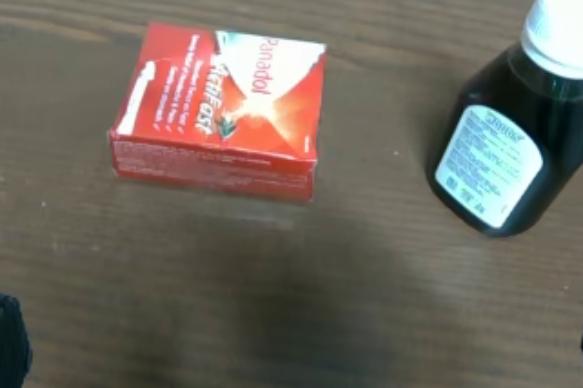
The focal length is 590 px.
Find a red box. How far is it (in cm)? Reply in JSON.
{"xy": [217, 129], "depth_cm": 24.2}
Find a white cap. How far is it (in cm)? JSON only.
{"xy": [580, 22], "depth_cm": 18.3}
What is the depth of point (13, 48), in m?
0.306
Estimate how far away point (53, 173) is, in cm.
25.7
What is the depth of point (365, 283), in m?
0.236
